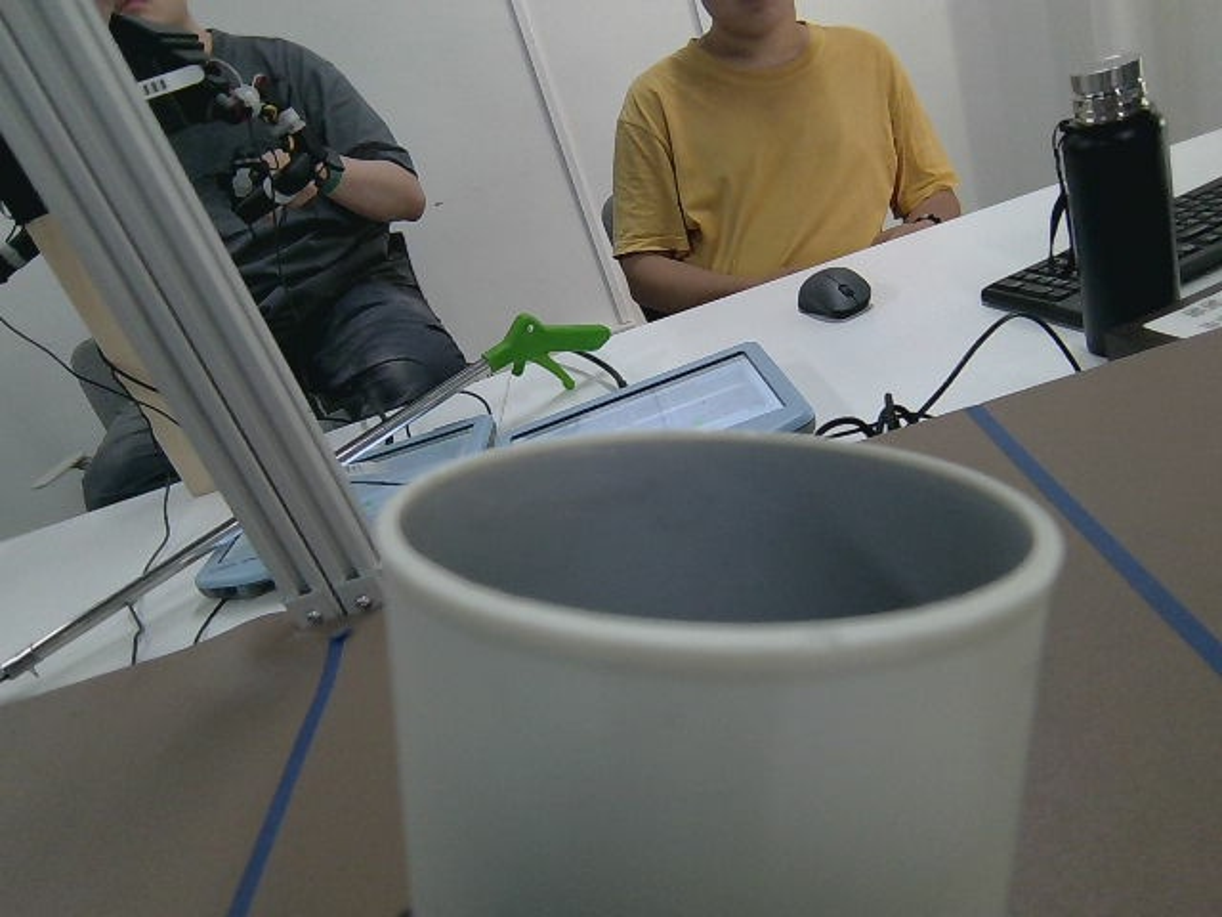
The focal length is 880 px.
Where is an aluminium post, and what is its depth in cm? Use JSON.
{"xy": [174, 325], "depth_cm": 46.6}
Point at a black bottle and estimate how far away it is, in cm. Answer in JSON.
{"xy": [1125, 191], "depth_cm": 65.4}
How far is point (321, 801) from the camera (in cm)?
41.4
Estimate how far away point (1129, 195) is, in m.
0.65
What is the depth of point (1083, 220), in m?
0.68
